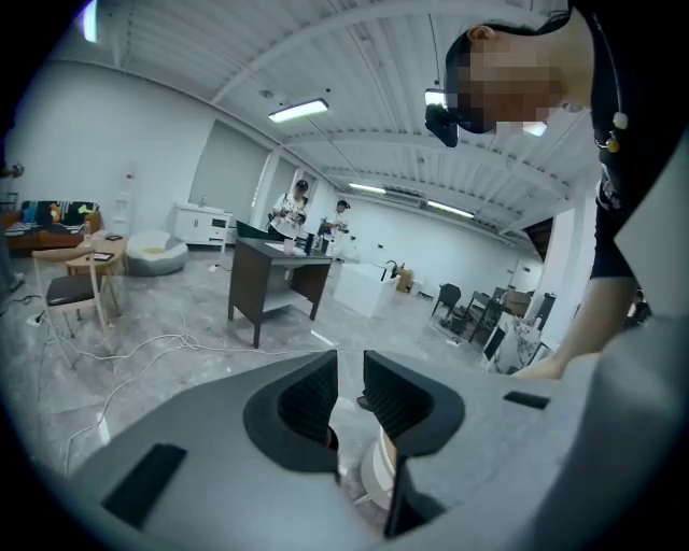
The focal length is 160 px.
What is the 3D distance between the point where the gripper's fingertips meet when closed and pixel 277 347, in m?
1.303

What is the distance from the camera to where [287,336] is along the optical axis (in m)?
1.330

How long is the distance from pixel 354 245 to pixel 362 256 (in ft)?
1.465

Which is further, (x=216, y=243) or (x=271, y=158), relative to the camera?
(x=271, y=158)

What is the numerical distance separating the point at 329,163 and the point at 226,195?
2607 mm

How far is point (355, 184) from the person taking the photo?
164.19 inches

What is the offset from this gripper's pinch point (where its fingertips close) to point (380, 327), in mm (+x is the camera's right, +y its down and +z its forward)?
(435, 654, 1909)

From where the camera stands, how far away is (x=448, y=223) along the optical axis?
13.505 ft

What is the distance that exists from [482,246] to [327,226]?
4279 millimetres

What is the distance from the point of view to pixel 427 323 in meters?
2.635

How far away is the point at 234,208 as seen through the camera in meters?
2.924

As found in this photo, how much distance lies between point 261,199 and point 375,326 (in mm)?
3581

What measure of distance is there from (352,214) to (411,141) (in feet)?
11.244

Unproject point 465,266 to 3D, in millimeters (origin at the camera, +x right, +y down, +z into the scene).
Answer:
(3396, -197, 4020)

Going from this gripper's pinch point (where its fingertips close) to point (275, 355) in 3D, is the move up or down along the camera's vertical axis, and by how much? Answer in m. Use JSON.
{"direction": "down", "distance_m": 0.560}

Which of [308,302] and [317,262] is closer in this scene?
[317,262]

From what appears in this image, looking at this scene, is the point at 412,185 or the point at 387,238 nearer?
the point at 412,185

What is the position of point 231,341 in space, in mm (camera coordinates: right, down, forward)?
(-862, 518, 1023)

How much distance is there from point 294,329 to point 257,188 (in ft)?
11.109

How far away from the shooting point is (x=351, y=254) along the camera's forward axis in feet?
17.823

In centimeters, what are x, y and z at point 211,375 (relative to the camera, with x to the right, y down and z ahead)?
(-80.5, 61.0, 70.7)

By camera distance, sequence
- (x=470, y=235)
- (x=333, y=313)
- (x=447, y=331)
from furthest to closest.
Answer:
(x=470, y=235) > (x=447, y=331) > (x=333, y=313)

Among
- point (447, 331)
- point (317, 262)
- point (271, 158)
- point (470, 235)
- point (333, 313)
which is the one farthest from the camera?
point (470, 235)

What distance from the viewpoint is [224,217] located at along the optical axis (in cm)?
246.5

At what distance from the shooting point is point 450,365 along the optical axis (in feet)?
5.044

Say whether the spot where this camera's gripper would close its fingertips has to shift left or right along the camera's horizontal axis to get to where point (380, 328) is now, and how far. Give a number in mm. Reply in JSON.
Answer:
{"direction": "right", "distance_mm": 428}

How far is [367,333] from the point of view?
5.923 ft
